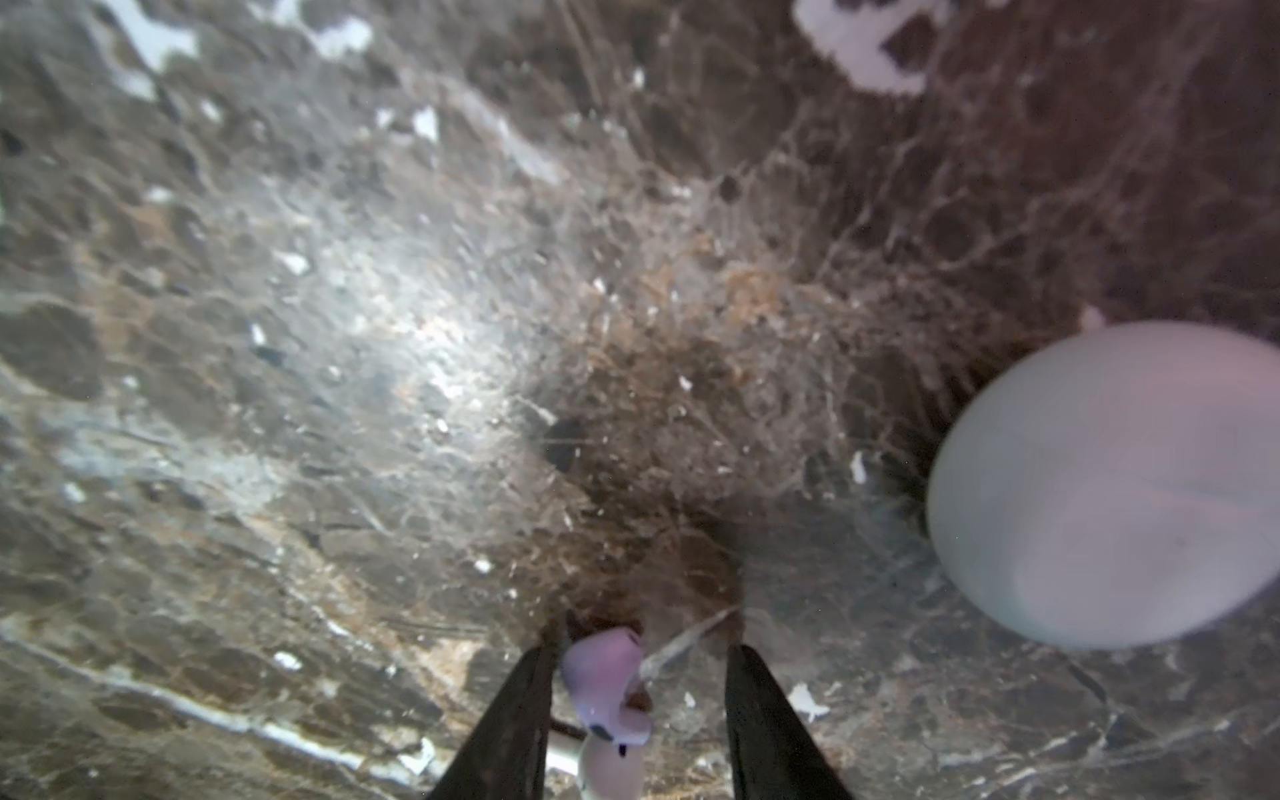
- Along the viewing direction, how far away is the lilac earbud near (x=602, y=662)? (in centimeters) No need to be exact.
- 9cm.
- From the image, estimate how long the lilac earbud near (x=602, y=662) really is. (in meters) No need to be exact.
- 0.02m end to end.
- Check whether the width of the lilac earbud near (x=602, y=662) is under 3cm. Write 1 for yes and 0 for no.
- 1
